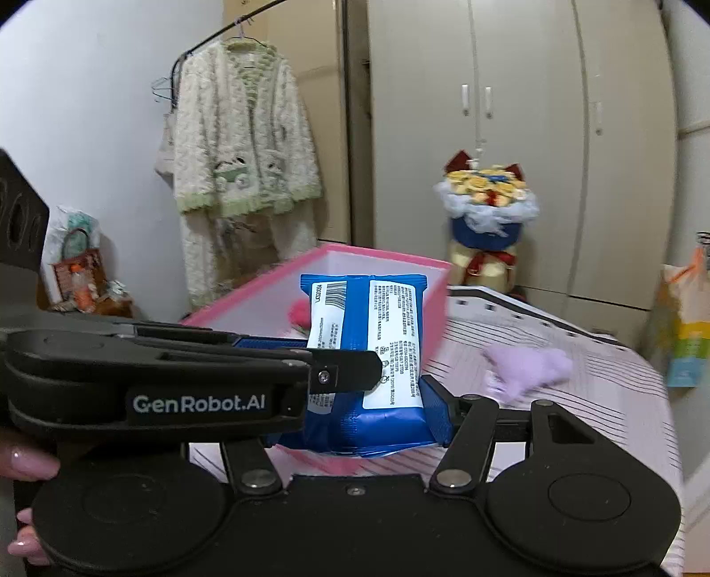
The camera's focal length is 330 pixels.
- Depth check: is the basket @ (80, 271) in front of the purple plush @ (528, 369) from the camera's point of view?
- no
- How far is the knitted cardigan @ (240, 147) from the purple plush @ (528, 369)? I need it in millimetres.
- 1015 millimetres
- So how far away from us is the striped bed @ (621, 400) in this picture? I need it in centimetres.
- 32 centimetres
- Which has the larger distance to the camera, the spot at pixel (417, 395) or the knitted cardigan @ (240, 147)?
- the knitted cardigan @ (240, 147)
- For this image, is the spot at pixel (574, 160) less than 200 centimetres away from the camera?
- yes
